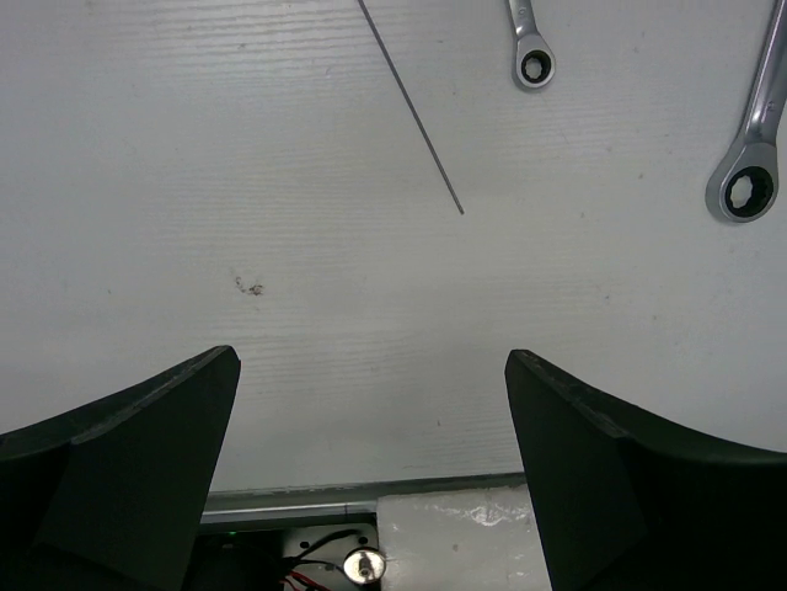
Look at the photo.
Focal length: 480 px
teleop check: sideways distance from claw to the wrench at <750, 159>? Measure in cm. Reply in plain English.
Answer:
Seen from the wrist camera, the wrench at <750, 159> is offset from the fingertips by 20.9cm to the right.
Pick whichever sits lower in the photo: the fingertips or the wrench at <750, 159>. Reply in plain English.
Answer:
In the photo, the fingertips appear lower than the wrench at <750, 159>.
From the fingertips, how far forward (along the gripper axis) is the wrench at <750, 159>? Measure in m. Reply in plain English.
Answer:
Along the tool axis, the wrench at <750, 159> sits beyond the tool tip by 0.152m.
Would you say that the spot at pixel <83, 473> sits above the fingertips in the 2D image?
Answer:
No.
